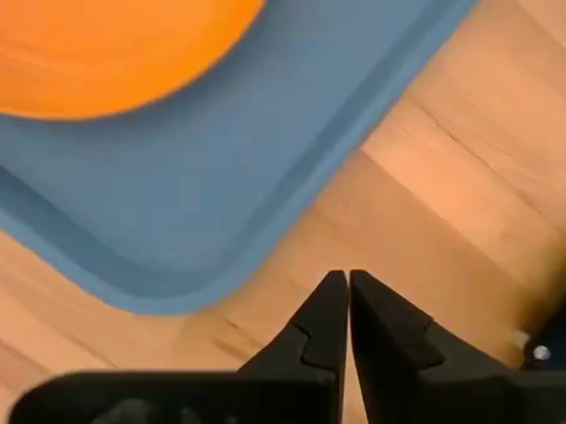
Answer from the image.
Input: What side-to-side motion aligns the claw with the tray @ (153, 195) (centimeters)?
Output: 11.1 cm to the left
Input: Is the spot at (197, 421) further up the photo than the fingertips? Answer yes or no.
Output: no
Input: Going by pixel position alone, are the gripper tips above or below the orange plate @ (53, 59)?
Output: below
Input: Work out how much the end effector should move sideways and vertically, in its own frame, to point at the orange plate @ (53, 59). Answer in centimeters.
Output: 15.5 cm to the left, 6.2 cm up
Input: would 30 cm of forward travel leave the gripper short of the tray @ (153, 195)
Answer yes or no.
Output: no
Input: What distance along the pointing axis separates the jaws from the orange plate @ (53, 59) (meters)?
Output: 0.137 m
